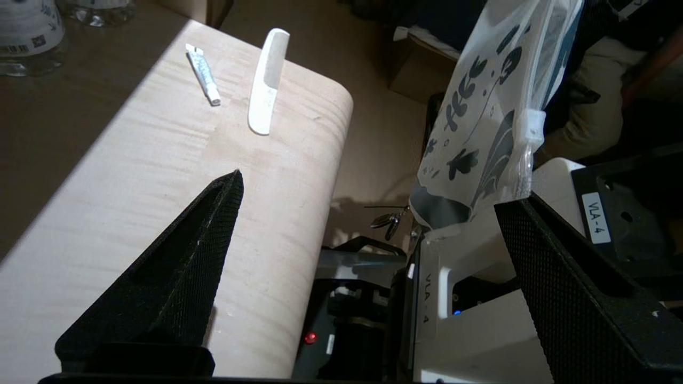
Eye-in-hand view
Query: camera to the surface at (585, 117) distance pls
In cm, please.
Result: ~125.5 cm.
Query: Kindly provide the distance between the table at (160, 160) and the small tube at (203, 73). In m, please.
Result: ~0.103 m.
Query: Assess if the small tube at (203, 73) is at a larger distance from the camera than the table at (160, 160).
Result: Yes.
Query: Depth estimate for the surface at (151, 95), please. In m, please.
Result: ~0.319 m.
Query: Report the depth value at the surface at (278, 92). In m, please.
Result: ~0.376 m.
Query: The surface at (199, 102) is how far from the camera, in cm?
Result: ~33.5 cm.
